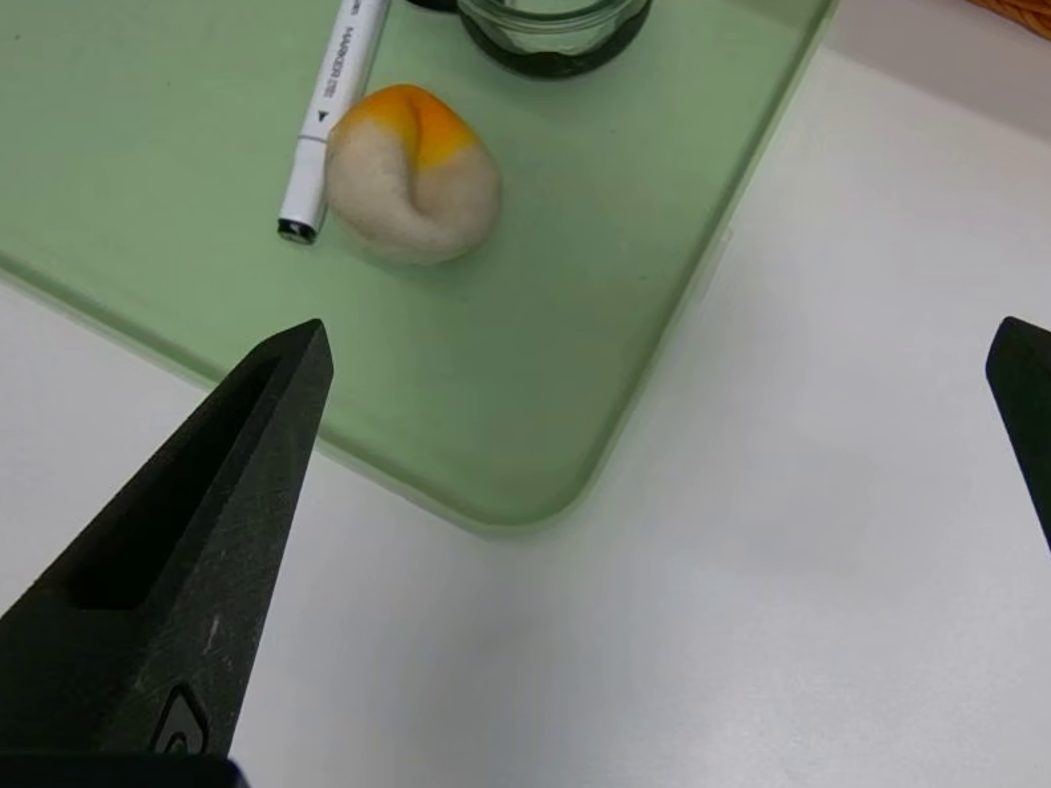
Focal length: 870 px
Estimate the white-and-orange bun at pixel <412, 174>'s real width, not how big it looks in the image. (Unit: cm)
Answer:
6.0 cm
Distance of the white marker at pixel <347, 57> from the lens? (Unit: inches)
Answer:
12.9 in
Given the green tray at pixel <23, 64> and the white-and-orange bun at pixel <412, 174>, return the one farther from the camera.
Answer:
the green tray
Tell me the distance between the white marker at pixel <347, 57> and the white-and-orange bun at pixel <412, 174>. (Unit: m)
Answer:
0.072 m
